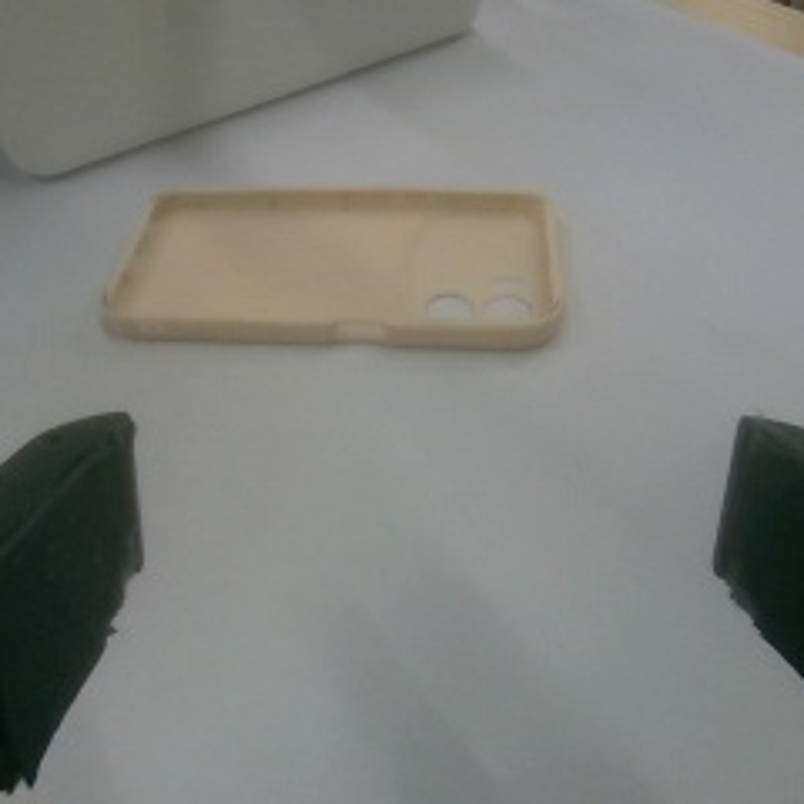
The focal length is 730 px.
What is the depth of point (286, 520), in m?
0.215
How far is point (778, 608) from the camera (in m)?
0.087
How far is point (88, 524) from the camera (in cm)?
8.1
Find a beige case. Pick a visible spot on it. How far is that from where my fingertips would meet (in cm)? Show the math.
Where the fingertips would meet: pixel (418, 444), depth ≈ 11.2 cm
Beige case: pixel (286, 266), depth ≈ 28.8 cm
Forward = object depth - fingertip depth = 28.8 - 11.2 = 17.6 cm
Right of the fingertips ≈ -3.8 cm
Down from the fingertips ≈ -6.0 cm
Total distance = √(forward² + right² + down²) = √(17.6² + (-3.8)² + (-6.0)²) = 19.0 cm
